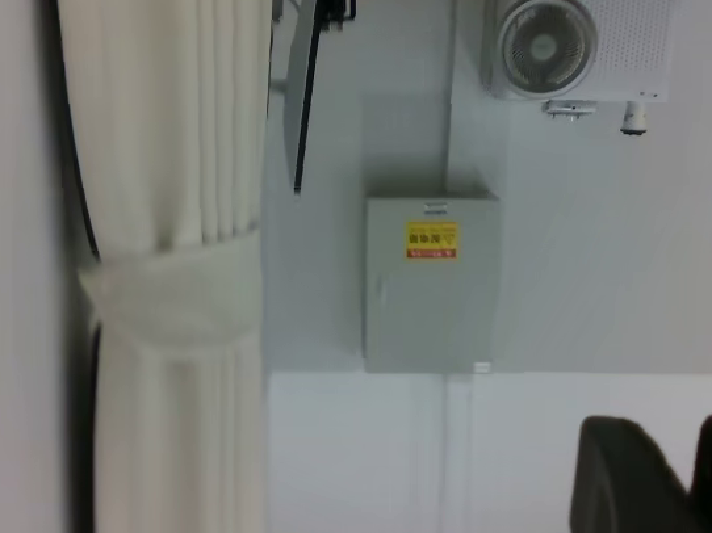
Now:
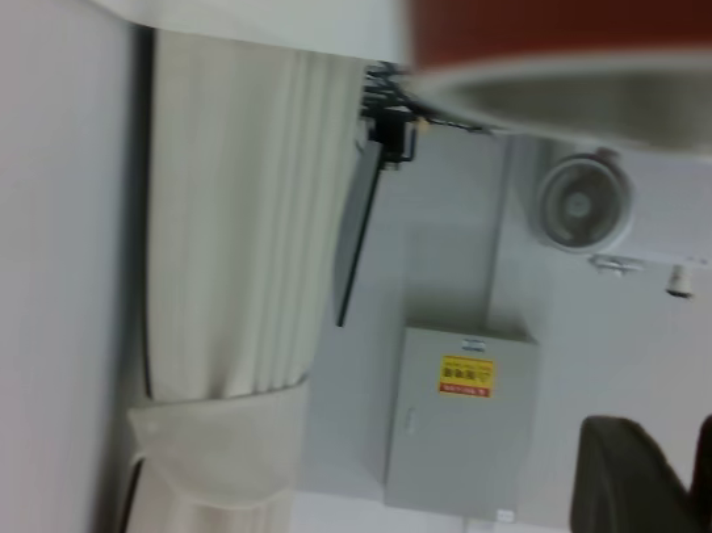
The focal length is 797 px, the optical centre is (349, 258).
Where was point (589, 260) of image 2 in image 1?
[542, 108]
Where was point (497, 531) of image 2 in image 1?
[476, 382]
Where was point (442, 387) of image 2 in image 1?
[409, 254]
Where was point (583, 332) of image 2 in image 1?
[542, 182]
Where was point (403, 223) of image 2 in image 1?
[353, 93]
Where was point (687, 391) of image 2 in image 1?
[646, 228]
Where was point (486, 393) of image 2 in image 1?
[453, 253]
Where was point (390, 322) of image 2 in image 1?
[351, 195]
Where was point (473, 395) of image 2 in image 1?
[440, 258]
